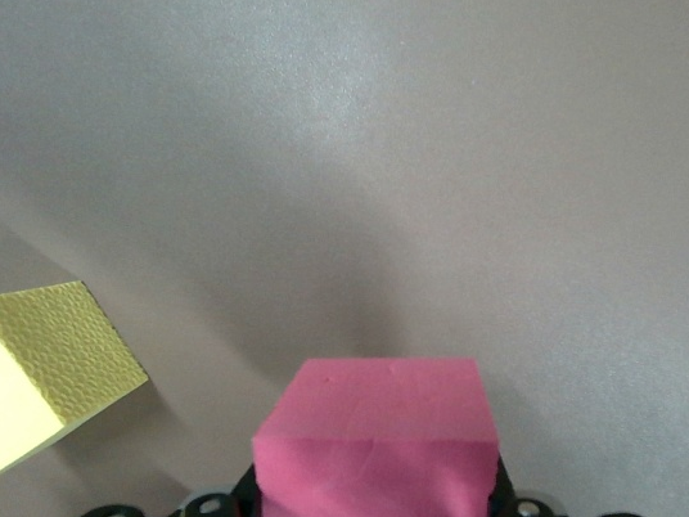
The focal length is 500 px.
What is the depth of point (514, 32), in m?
0.221
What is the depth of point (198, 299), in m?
0.243
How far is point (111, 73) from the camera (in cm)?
22.7
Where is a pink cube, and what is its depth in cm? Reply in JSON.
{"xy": [377, 449], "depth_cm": 11.5}
